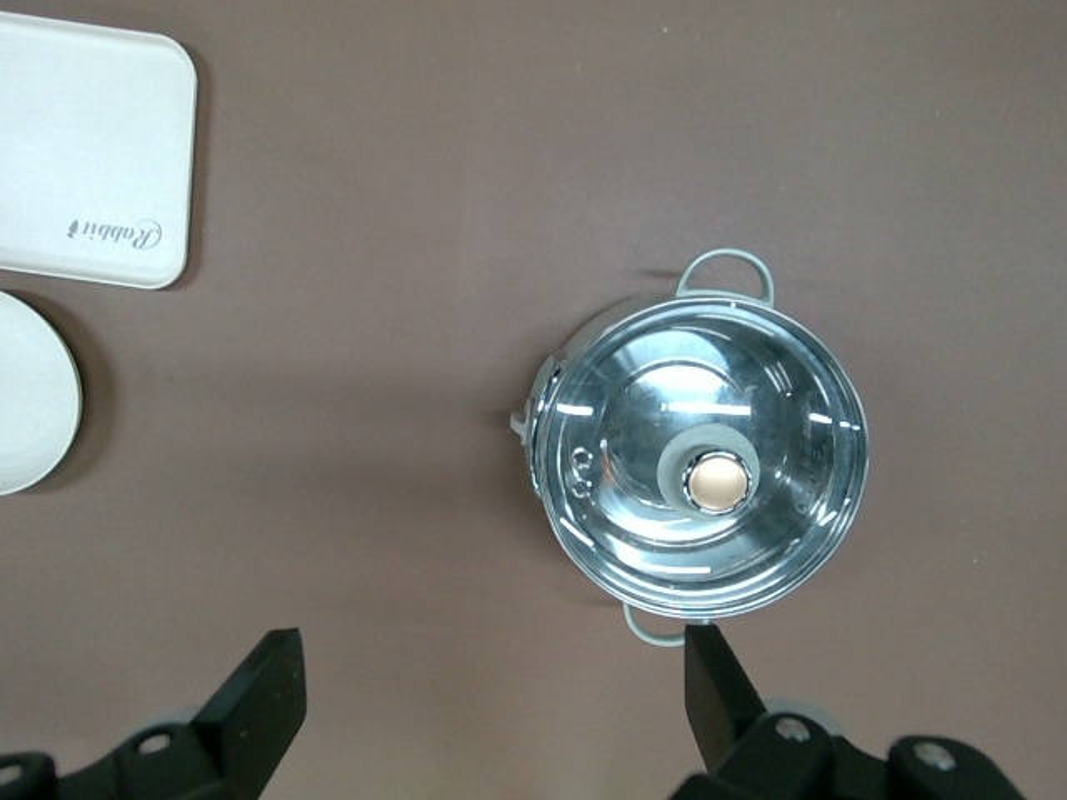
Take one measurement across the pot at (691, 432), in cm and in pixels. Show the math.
Real span ≈ 23.7 cm
Edges: (556, 536), (839, 366)
Span in pixels = √((839 - 556)² + (536 - 366)²) = 330 px
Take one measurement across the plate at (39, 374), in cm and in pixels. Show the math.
Real span ≈ 15.2 cm
Edges: (40, 317), (40, 479)
Span in pixels = 479 - 317 = 162 px
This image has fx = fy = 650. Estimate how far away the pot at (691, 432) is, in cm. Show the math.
Distance from the camera = focal length × real span / span in pixels = 650 × 23.7 / 330 = 46.7 cm
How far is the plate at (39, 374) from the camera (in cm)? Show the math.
Distance from the camera = focal length × real span / span in pixels = 650 × 15.2 / 162 = 61.0 cm
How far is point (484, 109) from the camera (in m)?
0.56
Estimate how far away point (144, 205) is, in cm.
58.3
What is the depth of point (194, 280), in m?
0.59
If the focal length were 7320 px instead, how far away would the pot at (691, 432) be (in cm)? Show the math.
Distance from the camera = focal length × real span / span in pixels = 7320 × 23.7 / 330 = 525.7 cm
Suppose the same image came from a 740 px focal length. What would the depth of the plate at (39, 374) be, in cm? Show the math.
Distance from the camera = focal length × real span / span in pixels = 740 × 15.2 / 162 = 69.4 cm
